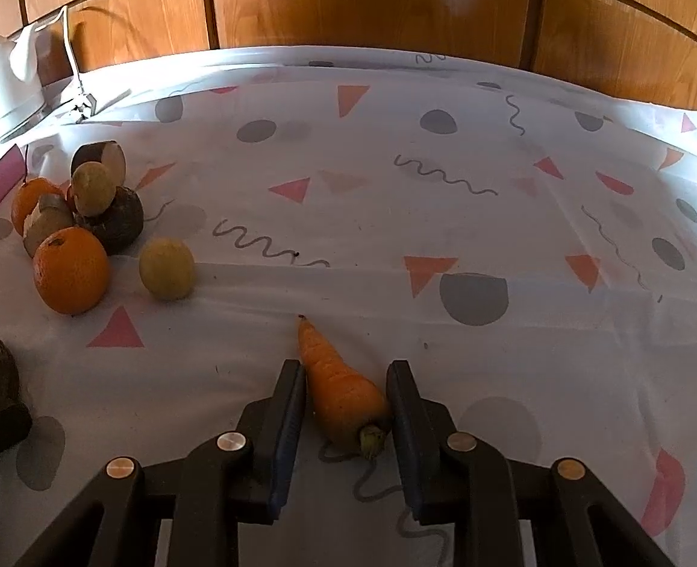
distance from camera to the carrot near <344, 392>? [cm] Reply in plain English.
The carrot near <344, 392> sits about 10.5 centimeters away.

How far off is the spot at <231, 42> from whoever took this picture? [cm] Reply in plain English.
The spot at <231, 42> sits about 37.9 centimeters away.

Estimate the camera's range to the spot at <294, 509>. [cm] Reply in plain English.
I'd estimate 9.4 centimeters.

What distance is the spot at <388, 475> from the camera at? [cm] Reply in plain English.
Roughly 10.2 centimeters.

